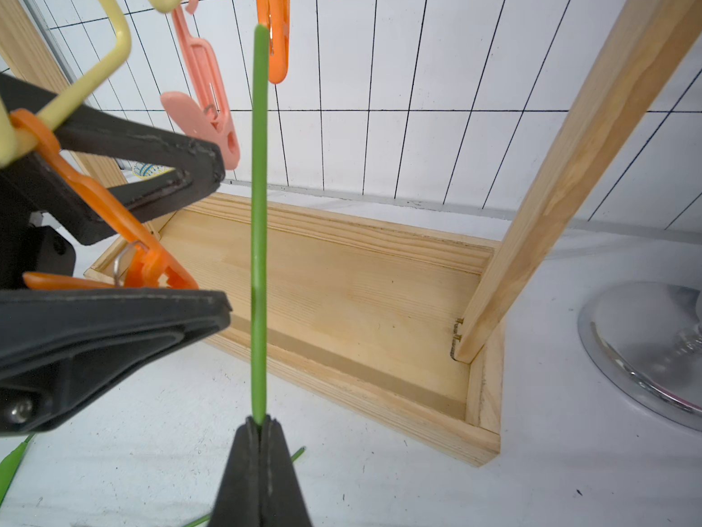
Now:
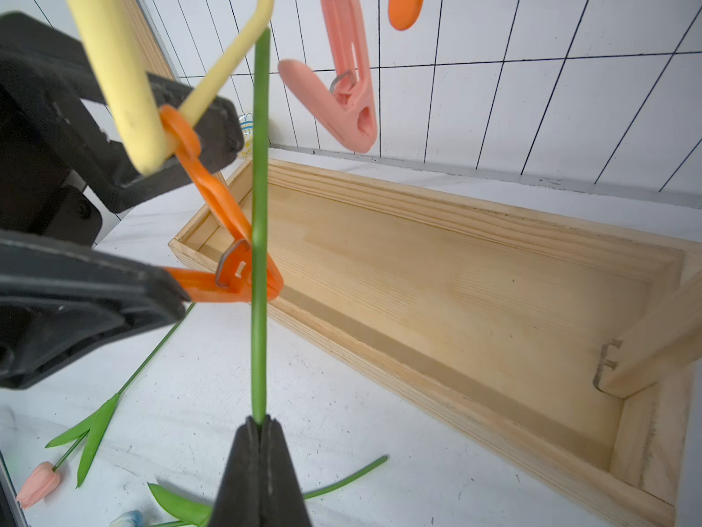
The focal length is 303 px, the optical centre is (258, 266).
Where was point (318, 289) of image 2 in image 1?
[238, 305]
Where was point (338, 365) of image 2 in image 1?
hidden
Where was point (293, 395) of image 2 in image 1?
[218, 408]
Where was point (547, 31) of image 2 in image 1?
[394, 90]
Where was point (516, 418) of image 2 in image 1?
[400, 392]
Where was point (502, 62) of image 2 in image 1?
[368, 111]
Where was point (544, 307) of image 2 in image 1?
[415, 300]
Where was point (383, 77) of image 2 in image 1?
[283, 118]
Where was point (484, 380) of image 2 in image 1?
[376, 365]
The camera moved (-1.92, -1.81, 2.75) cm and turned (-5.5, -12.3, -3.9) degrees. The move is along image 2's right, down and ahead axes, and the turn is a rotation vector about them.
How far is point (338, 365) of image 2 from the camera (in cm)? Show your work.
In image 1: hidden, so can't triangulate
Depth ≈ 36.5 cm
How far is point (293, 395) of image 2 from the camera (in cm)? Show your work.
In image 1: (218, 408)
Lens distortion: small, but non-square pixels can throw off triangulation
Depth ≈ 36.3 cm
